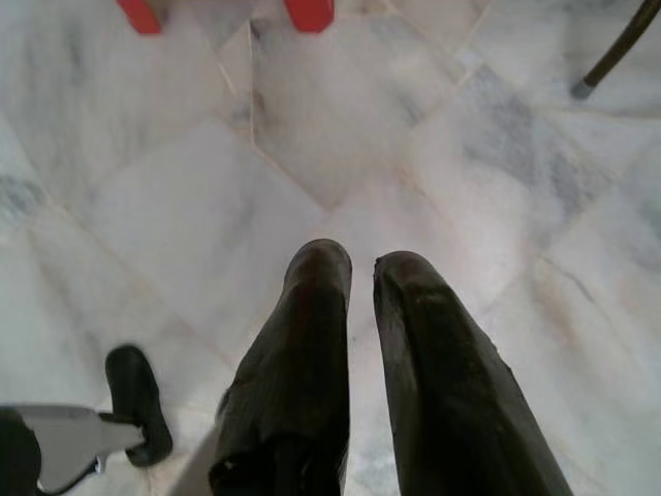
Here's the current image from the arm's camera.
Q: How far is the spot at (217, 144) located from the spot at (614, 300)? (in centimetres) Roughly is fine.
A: roughly 67 cm
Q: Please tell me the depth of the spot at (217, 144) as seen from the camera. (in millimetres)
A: roughly 680 mm
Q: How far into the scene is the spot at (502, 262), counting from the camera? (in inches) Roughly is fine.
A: roughly 25 in
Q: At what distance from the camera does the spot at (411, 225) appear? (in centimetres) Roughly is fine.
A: roughly 65 cm
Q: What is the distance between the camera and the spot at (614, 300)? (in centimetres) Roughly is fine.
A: roughly 63 cm
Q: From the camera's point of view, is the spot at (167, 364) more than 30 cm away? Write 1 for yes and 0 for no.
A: 1
